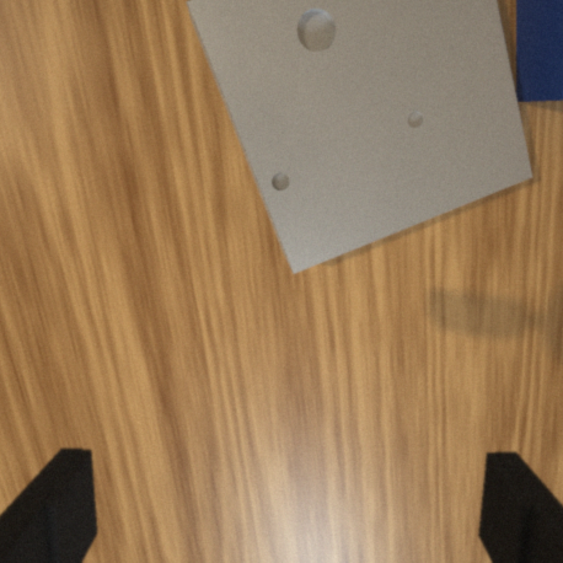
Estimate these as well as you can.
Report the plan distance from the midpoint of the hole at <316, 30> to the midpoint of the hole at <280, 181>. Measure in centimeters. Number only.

9.5

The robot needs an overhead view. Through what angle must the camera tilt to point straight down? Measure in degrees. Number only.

20

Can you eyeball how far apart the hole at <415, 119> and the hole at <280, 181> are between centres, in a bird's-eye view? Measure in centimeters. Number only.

9.9

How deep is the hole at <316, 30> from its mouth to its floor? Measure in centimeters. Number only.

0.9

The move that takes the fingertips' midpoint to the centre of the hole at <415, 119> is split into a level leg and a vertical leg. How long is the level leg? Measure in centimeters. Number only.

14.5

